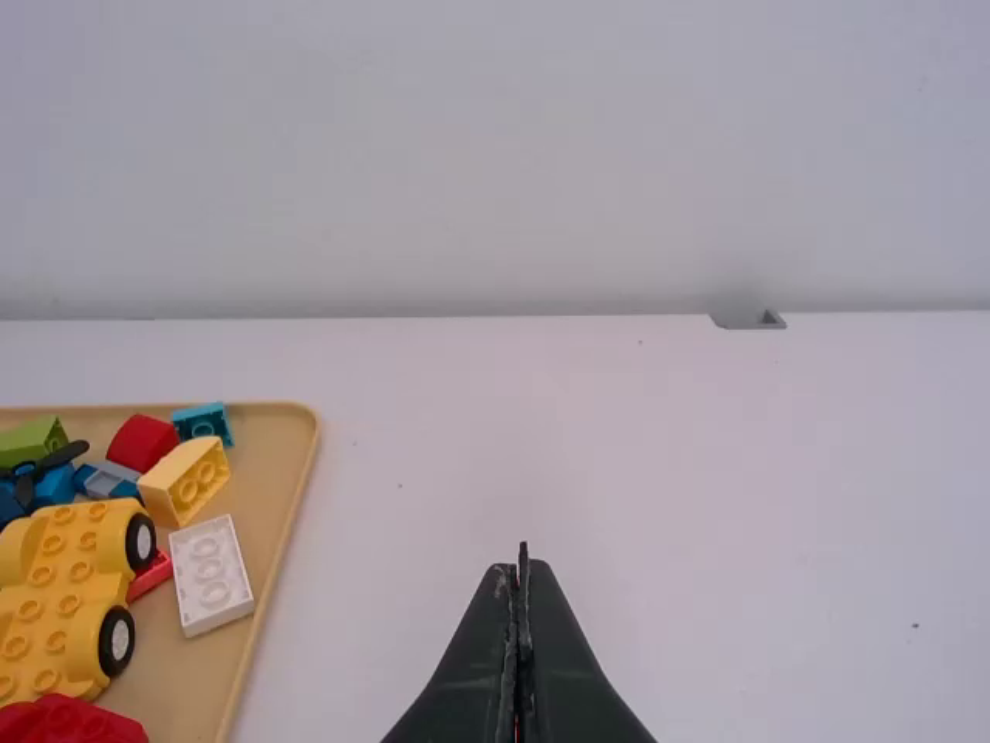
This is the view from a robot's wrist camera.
The white brick @ [211, 575], relative to the gripper: left side or right side?
Left.
The yellow brick @ [187, 482], relative to the gripper: left side or right side?
Left.
How far is the yellow brick @ [187, 482] beyond where the jaws currently end, along the gripper axis in cm?
21.0 centimeters.
If the gripper moves 20 centimeters in the direction it points, is it still short of the white brick @ [211, 575], or not? Return a boolean.
False
